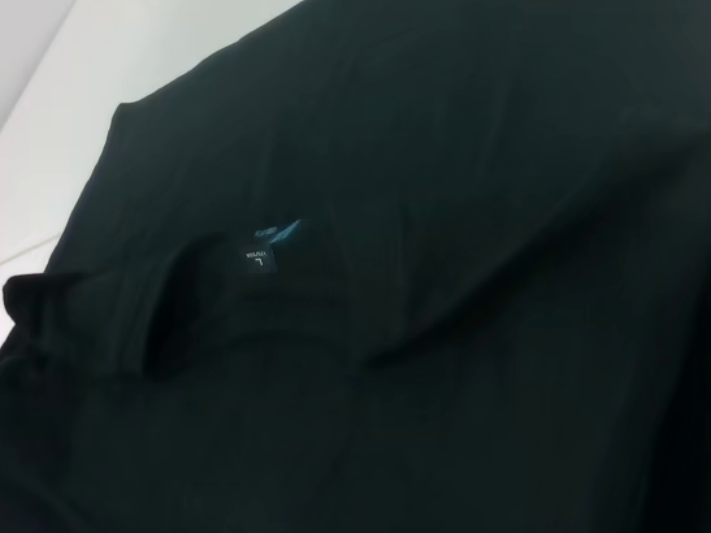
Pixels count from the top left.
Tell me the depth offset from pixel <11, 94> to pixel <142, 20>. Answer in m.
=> -0.201 metres
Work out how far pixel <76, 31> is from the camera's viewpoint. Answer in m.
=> 1.008 metres
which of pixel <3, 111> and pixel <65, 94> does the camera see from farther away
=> Pixel <3, 111>
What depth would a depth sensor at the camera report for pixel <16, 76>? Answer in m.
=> 1.031 metres
